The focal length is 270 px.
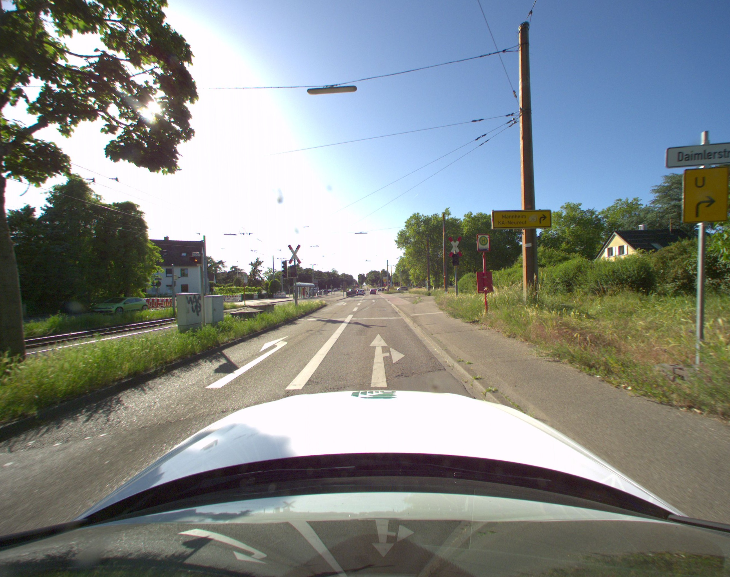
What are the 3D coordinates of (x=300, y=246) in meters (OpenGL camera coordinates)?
(-4.41, 2.49, -17.27)

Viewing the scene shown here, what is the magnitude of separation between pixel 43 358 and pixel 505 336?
910 centimetres

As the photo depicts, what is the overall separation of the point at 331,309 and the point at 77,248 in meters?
24.6

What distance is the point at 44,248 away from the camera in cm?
2190

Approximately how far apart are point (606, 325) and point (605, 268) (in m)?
8.45

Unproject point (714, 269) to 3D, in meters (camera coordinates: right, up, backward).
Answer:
(13.90, 0.71, -11.03)

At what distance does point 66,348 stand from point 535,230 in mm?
72556

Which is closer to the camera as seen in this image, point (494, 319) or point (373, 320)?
point (494, 319)

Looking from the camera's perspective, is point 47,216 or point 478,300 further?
point 47,216

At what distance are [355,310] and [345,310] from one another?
2.44ft

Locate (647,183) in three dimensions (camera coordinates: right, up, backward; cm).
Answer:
(338, 124, -333)

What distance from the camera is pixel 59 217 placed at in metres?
24.6

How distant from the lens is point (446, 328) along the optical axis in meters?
8.67

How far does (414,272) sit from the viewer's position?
6172 centimetres

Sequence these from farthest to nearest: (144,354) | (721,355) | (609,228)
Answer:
(609,228) → (144,354) → (721,355)

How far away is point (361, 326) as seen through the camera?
11004 millimetres

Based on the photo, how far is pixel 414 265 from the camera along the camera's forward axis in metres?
54.5

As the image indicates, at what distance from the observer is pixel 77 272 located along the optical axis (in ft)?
80.5

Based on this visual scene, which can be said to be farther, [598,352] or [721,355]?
[598,352]

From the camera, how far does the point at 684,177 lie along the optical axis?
325 centimetres

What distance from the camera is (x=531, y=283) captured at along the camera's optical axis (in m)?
16.1

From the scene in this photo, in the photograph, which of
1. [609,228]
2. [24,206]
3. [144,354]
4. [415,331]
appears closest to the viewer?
[144,354]

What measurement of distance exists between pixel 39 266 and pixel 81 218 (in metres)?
6.16
